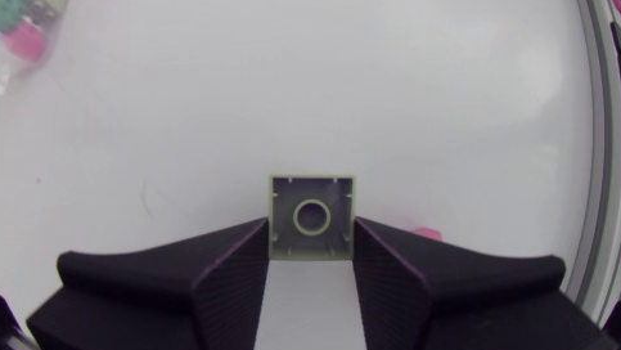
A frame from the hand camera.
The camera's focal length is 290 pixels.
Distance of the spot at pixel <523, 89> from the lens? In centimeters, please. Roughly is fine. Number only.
16
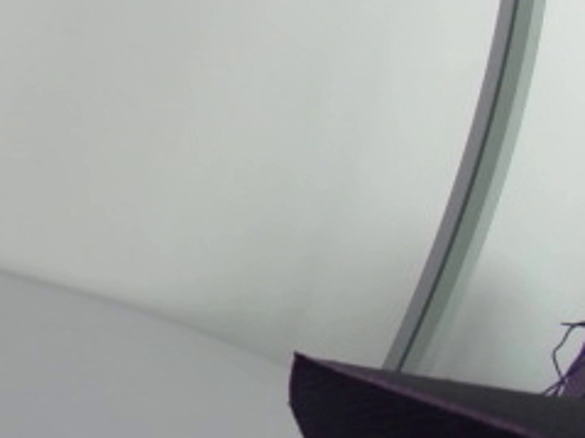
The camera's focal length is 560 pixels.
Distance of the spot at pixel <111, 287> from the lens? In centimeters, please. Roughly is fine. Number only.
78
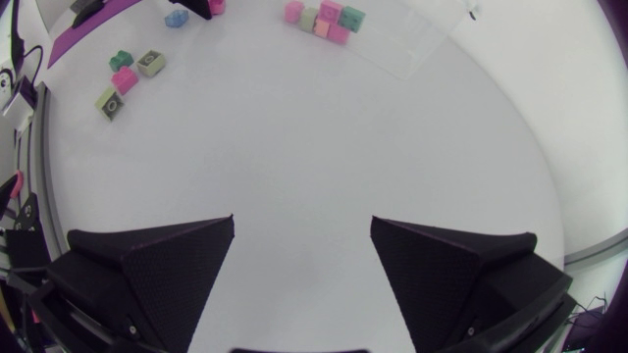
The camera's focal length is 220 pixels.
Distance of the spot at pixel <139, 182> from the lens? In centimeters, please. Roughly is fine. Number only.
18
